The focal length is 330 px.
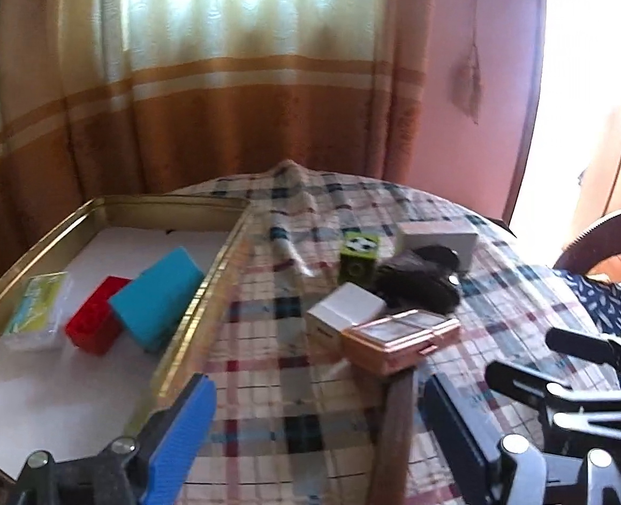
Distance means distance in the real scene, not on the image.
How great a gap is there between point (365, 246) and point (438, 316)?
0.09m

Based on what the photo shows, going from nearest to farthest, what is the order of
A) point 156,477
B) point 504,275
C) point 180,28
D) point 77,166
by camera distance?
point 156,477
point 504,275
point 180,28
point 77,166

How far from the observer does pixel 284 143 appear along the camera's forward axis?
66.9 cm

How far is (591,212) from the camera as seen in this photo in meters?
1.25

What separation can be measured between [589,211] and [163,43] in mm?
1932

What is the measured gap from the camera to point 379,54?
1.887ft

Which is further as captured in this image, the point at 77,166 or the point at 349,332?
the point at 77,166

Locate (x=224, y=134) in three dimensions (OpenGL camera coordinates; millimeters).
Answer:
(-179, 250, -640)

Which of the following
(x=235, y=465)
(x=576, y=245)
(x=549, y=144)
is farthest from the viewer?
(x=549, y=144)

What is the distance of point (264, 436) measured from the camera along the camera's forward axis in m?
0.16

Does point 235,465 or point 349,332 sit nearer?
point 235,465

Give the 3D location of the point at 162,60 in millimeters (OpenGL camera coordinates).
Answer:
(-303, 405, -543)

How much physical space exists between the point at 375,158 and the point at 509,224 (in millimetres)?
724

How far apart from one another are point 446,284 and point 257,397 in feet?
0.52

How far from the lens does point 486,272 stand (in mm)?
288

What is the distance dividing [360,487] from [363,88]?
27.19 inches

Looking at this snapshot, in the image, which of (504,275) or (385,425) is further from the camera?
(504,275)

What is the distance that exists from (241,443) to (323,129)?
2.219ft

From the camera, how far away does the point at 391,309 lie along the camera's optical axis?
0.25 metres

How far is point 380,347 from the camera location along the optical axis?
17.0 centimetres

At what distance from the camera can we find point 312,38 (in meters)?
0.61

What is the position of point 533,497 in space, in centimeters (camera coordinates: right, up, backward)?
(4.8, -5.0, -4.2)

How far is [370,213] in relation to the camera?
38.5 centimetres
